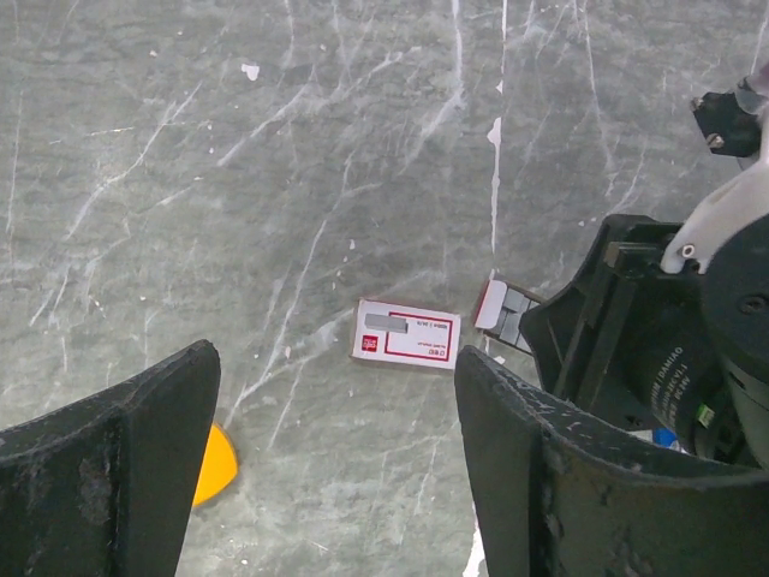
Looking through the camera, the red-and-white box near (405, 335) is about 334 mm away.
The lateral correction needed for the red-and-white box is to the right.
